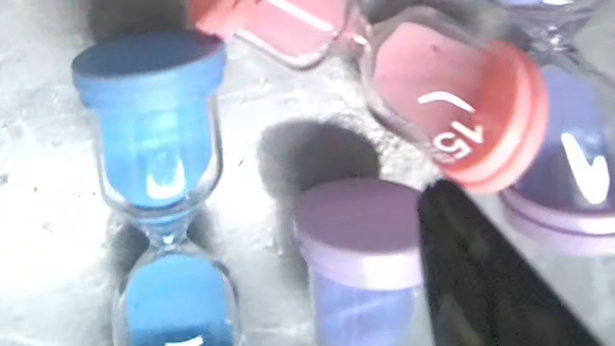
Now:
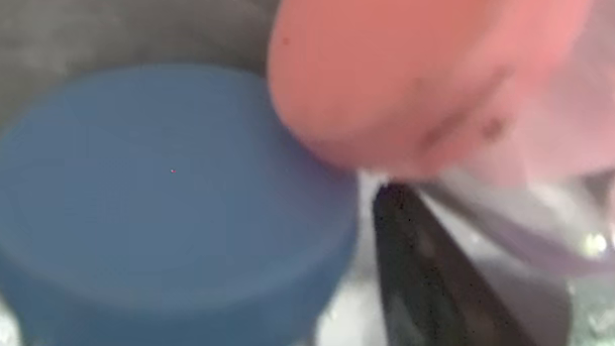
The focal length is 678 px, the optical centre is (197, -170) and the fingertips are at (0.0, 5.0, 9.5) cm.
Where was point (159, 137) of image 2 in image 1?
[144, 46]
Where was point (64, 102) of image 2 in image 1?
[99, 45]
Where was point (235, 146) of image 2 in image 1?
[175, 42]
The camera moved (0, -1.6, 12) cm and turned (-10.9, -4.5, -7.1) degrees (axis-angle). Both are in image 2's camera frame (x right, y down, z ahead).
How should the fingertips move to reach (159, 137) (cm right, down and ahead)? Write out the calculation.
Match in image 1: (144, 46)
Lens distortion: small
Without the rotation = (144, 46) rotated by (10.9, 4.5, 7.1) degrees = (181, -94)
Disparity in y = -94 - 137 = -231 px
Pixels from centre = -94 - (-170) = 76 px
Depth = (focal length × move down - pixels from centre × move ahead) / disparity = (678 × (-1.6) - 76 × 12) / (-231) = (-1084.8 - 912) / (-231) = -1996.8 / (-231) = 8.6 cm
Right of the camera ≈ -0.5 cm
Down from the camera ≈ 3.7 cm
Offset = (right, down, depth) - fingertips = (-0.5, 3.7, 8.6) - (0.0, 5.0, 9.5) = (-0.5, -1.3, -0.9) cm
Is that point where the fingertips would close? maybe
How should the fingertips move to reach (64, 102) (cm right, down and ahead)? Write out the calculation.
Match in image 1: (99, 45)
Lens distortion: small
Without the rotation = (99, 45) rotated by (10.9, 4.5, 7.1) degrees = (139, -101)
Disparity in y = -101 - 102 = -203 px
Pixels from centre = -101 - (-170) = 69 px
Depth = (focal length × move down - pixels from centre × move ahead) / disparity = (678 × (-1.6) - 69 × 12) / (-203) = (-1084.8 - 828) / (-203) = -1912.8 / (-203) = 9.4 cm
Right of the camera ≈ -1.8 cm
Down from the camera ≈ 3.5 cm
Offset = (right, down, depth) - fingertips = (-1.8, 3.5, 9.4) - (0.0, 5.0, 9.5) = (-1.8, -1.5, -0.1) cm
Is that point where the fingertips would close? maybe
